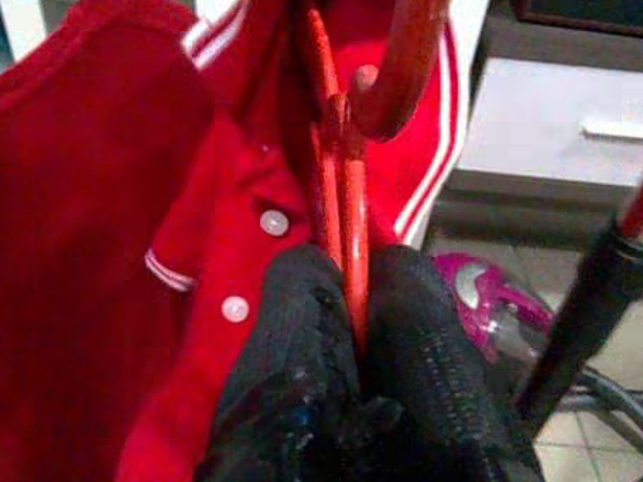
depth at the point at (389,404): 63 mm.
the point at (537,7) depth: 862 mm.
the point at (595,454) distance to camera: 999 mm.
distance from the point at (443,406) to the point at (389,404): 6 mm.
